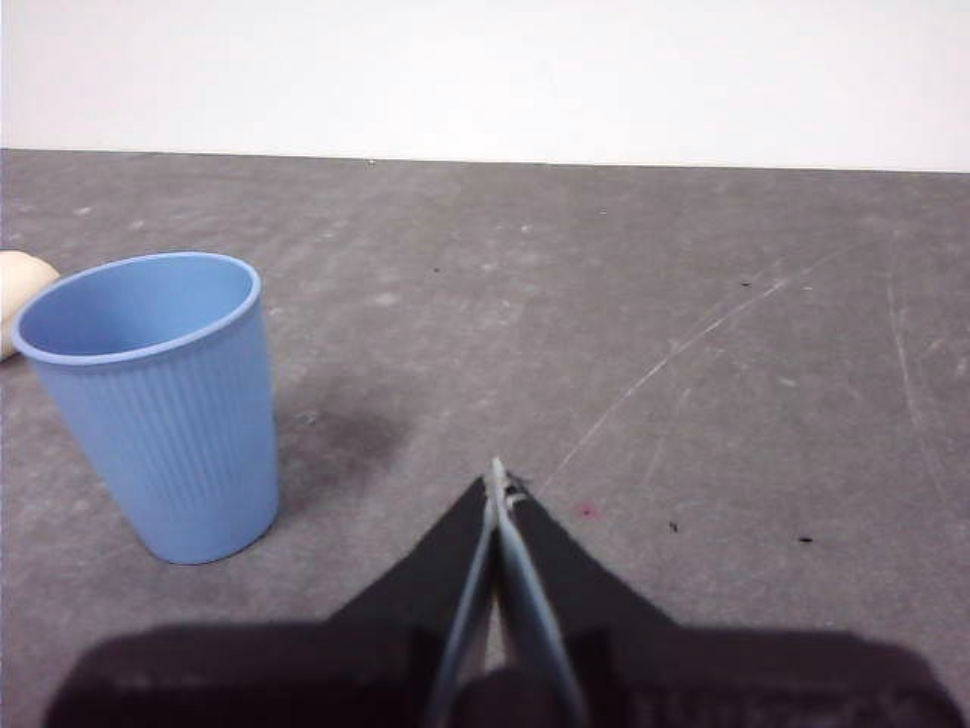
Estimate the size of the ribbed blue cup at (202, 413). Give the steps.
True span ≈ 12.3 cm
Endpoints: (107, 264), (272, 521)
Span in the image = √((272 - 107)² + (521 - 264)²) = 305 px
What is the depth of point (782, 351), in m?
0.402
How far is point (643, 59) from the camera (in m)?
0.662
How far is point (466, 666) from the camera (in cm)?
9.5
